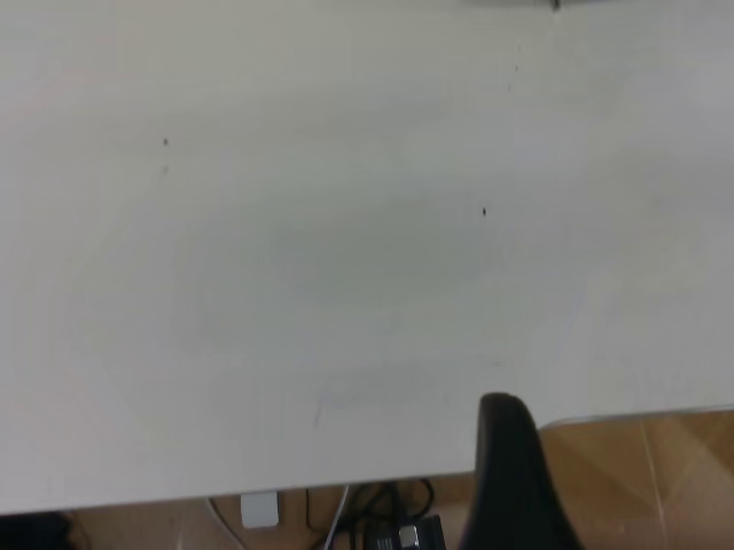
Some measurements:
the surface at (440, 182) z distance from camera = 0.462 m
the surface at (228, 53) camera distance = 0.499 m
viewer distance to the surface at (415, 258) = 0.447 m
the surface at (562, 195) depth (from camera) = 0.456 m
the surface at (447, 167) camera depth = 0.466 m
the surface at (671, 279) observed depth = 0.436 m
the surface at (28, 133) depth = 0.484 m
